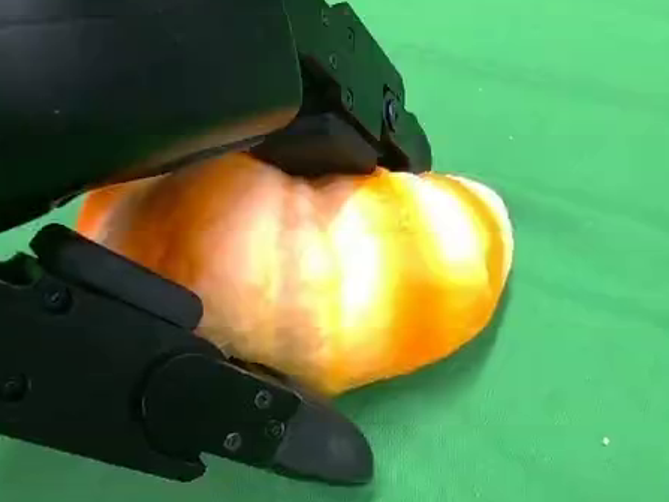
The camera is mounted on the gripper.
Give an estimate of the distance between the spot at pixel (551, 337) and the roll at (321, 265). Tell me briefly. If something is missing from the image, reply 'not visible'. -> The distance is about 74 mm.
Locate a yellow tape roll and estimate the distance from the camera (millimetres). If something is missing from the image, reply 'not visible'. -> not visible
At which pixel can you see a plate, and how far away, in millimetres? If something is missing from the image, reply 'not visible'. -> not visible
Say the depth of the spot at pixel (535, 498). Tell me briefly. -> 140 mm from the camera.
